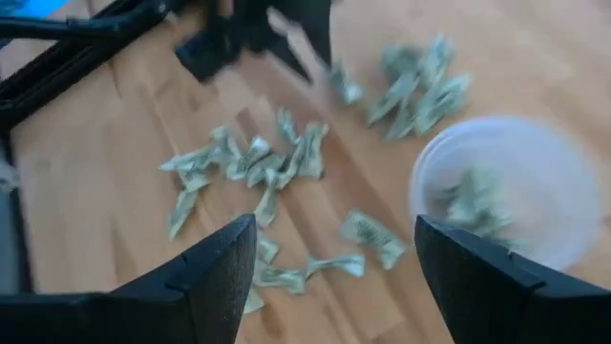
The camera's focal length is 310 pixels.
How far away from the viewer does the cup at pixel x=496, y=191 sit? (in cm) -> Approx. 27 cm.
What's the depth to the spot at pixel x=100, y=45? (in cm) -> Approx. 46 cm.
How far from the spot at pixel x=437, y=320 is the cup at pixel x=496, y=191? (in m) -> Approx. 0.12 m.
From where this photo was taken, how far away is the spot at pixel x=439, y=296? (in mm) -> Approx. 91 mm.
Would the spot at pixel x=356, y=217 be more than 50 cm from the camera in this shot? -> No.
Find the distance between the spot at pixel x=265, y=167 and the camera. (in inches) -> Approx. 13 in.
